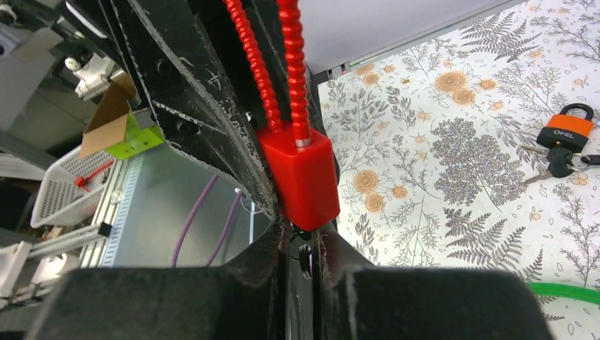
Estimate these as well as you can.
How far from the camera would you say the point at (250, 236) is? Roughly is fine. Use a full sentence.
The camera sees the point at (250, 236) at a depth of 0.51 meters.
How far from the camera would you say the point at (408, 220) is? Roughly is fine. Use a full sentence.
The camera sees the point at (408, 220) at a depth of 0.42 meters.
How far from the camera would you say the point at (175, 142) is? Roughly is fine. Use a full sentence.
The camera sees the point at (175, 142) at a depth of 0.15 meters.
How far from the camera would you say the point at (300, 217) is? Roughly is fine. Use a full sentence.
The camera sees the point at (300, 217) at a depth of 0.11 meters.
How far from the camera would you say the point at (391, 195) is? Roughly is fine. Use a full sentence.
The camera sees the point at (391, 195) at a depth of 0.44 meters.
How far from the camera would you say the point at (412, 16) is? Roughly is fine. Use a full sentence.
The camera sees the point at (412, 16) at a depth of 0.62 meters.
